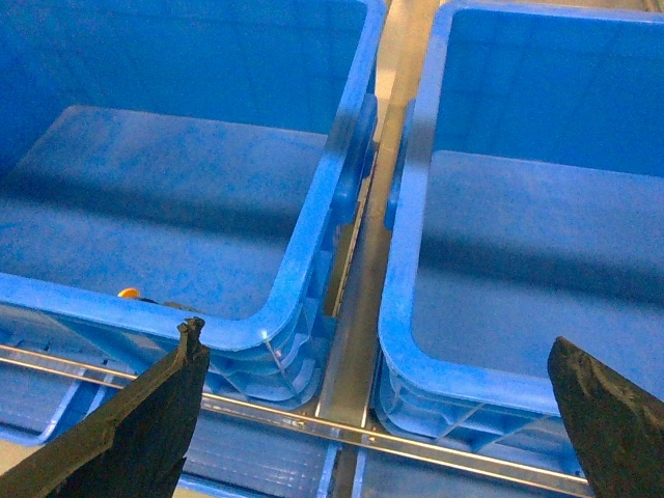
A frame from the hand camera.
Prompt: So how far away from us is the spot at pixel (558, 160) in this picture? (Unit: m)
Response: 0.45 metres

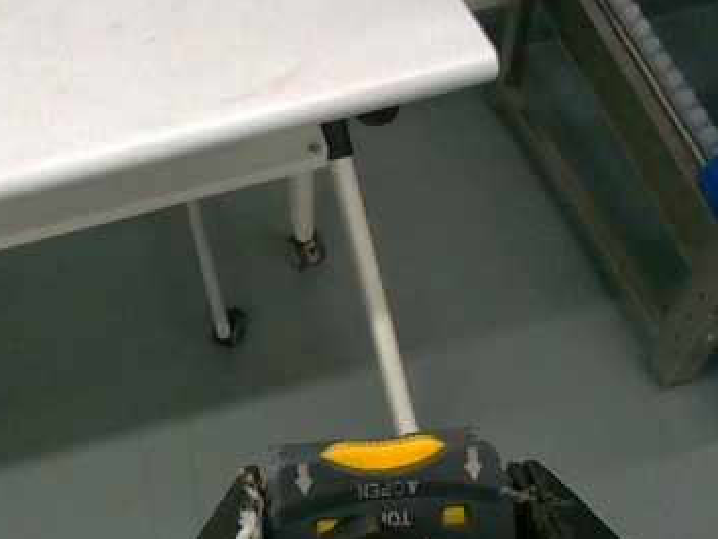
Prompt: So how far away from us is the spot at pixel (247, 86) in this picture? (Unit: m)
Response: 0.57 metres

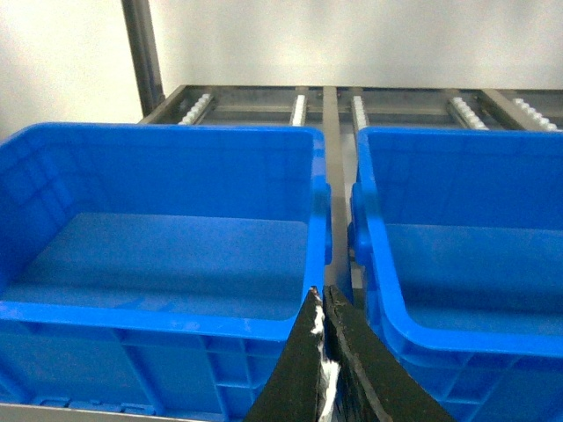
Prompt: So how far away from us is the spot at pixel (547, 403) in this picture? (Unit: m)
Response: 0.26 metres

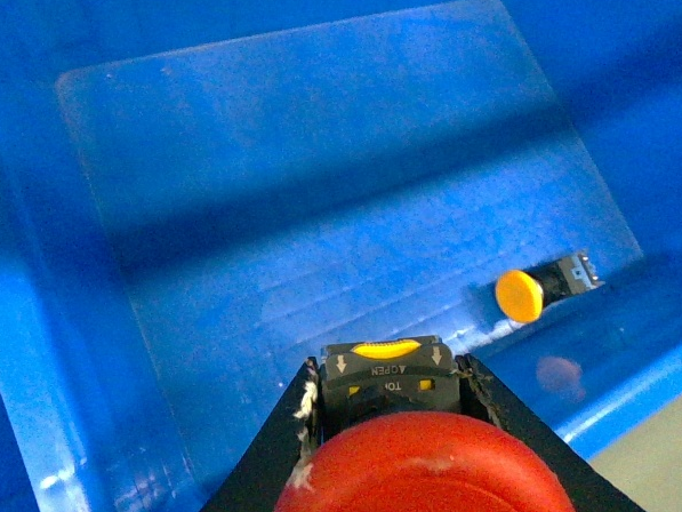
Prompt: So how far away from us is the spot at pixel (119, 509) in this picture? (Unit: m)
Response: 0.13 metres

